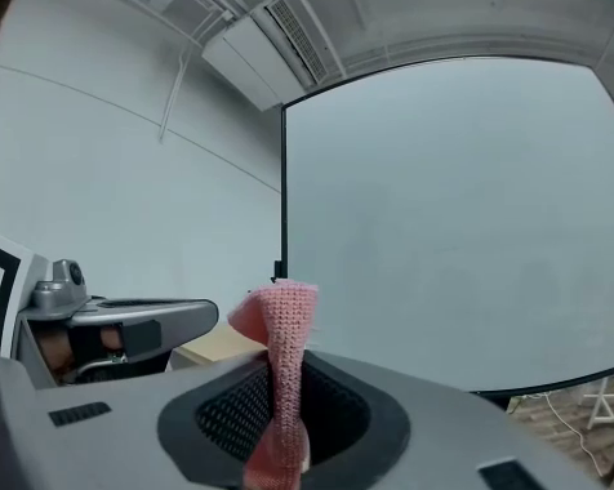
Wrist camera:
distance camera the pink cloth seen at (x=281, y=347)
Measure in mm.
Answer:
79 millimetres, roughly.
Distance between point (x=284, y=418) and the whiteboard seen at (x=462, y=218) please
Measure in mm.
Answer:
491 millimetres
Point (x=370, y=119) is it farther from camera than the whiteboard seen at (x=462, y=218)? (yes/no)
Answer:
Yes.
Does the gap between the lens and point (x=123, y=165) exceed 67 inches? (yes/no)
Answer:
No.
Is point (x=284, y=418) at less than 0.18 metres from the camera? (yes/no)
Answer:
Yes.
